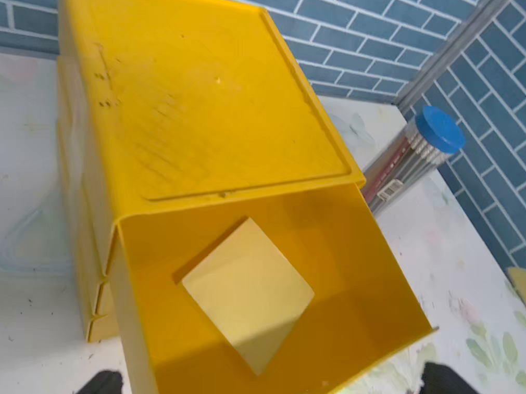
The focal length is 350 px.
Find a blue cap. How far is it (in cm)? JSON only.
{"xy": [437, 127], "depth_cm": 43.5}
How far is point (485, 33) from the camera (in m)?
0.757
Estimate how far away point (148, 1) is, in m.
0.278
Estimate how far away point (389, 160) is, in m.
0.482
